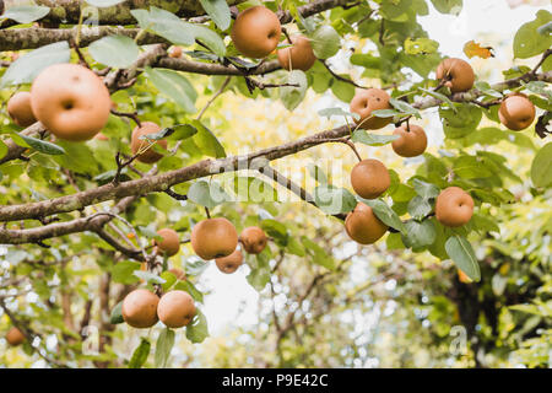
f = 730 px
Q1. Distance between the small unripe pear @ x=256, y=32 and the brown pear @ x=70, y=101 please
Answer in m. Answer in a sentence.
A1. In the real scene, the small unripe pear @ x=256, y=32 and the brown pear @ x=70, y=101 are separated by 0.350m, point to point.

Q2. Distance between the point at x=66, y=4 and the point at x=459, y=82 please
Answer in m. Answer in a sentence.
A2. In the real scene, the point at x=66, y=4 and the point at x=459, y=82 are separated by 0.691m, point to point.

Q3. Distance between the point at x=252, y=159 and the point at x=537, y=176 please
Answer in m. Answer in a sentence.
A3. In the real scene, the point at x=252, y=159 and the point at x=537, y=176 are separated by 0.584m, point to point.

